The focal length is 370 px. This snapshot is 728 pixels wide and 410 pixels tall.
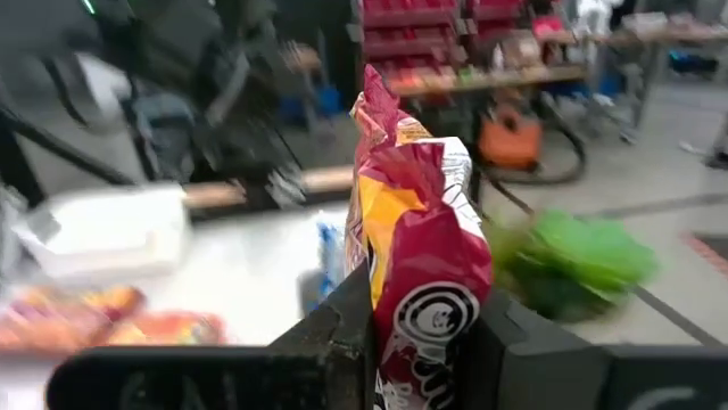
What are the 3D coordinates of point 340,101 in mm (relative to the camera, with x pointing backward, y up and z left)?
(-4164, 1199, 280)

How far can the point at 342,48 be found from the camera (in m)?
3.96

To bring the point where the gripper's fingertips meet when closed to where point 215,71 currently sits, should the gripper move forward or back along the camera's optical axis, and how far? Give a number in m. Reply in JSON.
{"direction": "forward", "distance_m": 0.202}

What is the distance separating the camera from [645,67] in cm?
324.1

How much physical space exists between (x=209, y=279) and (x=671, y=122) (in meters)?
4.93

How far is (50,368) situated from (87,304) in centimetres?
7.3

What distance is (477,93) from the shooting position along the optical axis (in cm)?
309.4

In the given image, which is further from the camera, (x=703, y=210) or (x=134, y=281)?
(x=703, y=210)

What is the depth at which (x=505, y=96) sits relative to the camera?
305.4cm

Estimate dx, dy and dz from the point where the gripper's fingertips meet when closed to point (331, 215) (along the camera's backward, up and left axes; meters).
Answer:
(-0.578, 0.004, 0.074)

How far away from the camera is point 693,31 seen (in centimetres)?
310.5

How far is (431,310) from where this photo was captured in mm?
72

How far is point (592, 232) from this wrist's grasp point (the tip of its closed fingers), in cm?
23.2

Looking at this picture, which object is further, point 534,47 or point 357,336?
point 534,47

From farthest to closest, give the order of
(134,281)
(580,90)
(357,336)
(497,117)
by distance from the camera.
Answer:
(580,90), (497,117), (134,281), (357,336)

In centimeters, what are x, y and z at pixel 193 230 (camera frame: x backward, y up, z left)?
(-66.2, -4.0, 30.9)

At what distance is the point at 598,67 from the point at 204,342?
12.200 feet

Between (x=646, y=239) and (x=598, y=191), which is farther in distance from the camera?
(x=598, y=191)

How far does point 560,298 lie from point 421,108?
2.94 metres

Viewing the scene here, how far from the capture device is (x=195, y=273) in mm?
544

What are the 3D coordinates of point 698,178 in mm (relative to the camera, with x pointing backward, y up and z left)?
(-2714, 224, -2482)

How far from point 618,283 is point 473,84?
3.07m

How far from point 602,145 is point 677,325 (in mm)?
2394

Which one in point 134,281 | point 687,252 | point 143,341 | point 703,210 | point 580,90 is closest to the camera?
point 143,341

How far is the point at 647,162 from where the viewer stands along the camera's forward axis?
3027 mm

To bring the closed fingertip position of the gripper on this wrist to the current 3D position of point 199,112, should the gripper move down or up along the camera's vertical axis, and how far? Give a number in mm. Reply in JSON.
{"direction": "up", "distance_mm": 102}

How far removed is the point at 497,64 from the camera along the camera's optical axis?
131.20 inches
